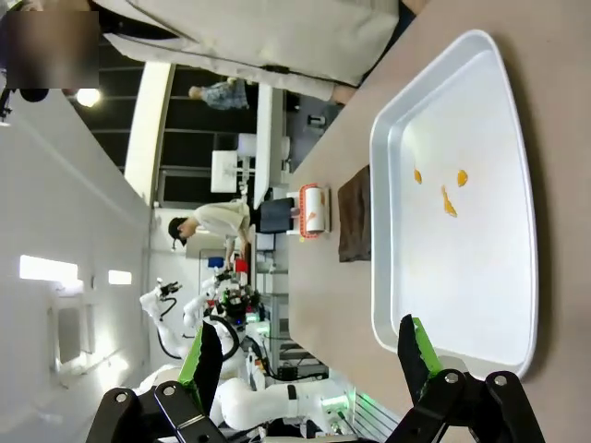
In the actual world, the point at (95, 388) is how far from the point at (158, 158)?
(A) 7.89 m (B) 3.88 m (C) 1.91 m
B
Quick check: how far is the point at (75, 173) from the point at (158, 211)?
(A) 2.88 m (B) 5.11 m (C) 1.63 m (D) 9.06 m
A
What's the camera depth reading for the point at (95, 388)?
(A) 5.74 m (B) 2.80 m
B
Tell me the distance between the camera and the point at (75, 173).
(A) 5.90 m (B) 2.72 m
B
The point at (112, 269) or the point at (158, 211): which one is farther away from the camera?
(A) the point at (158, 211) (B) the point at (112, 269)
A
